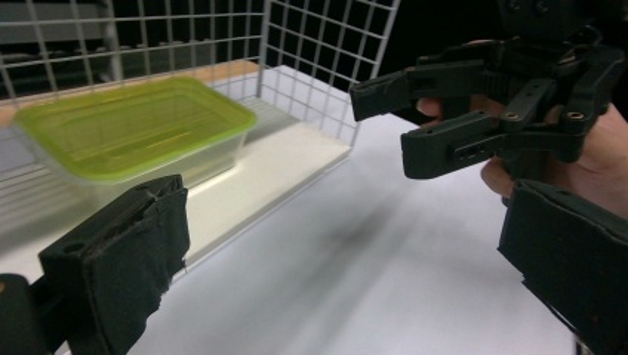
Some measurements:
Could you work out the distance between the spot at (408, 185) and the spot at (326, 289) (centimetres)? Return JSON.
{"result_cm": 18.3}
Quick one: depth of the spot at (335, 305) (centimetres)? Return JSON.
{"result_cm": 22.9}
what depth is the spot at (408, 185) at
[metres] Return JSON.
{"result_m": 0.373}
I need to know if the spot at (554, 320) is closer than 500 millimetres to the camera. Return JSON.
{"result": true}
